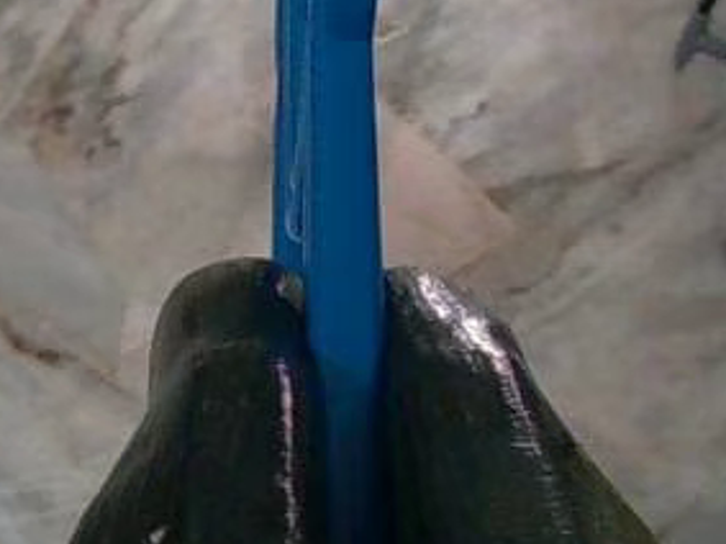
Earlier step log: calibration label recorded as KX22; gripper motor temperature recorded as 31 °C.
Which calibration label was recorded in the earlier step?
The recorded calibration label was KX22.

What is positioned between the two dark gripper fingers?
A long blue object is positioned between the two gripper fingers.

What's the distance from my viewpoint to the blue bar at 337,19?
Depth: 8.4 cm.

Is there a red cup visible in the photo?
No, there is not.

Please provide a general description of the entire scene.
Two dark, shiny gripper fingers extend from the lower edge of the view, with a long blue object between them. The background is a marble-patterned surface in cream, grey and brown tones. Part of a dark object is visible in the upper right corner.

